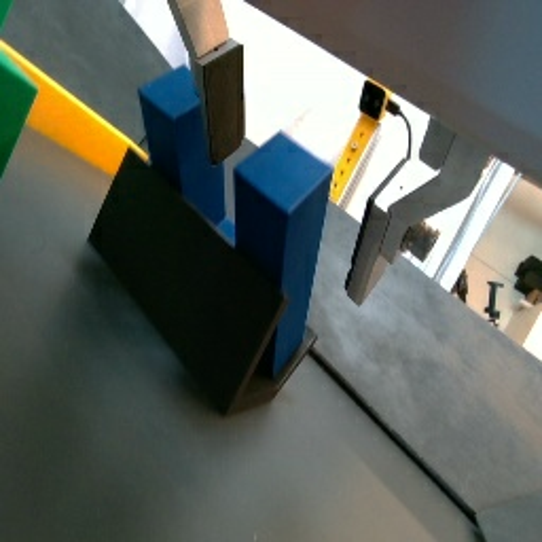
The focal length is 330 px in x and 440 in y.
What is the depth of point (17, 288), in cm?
11.9
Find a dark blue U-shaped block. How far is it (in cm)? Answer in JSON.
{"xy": [280, 191], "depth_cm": 13.1}
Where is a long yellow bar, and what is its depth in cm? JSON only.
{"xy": [58, 113], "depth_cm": 32.1}
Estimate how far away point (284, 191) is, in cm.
13.1
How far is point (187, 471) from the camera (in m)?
0.107
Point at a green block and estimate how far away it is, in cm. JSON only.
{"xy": [17, 94], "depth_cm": 14.9}
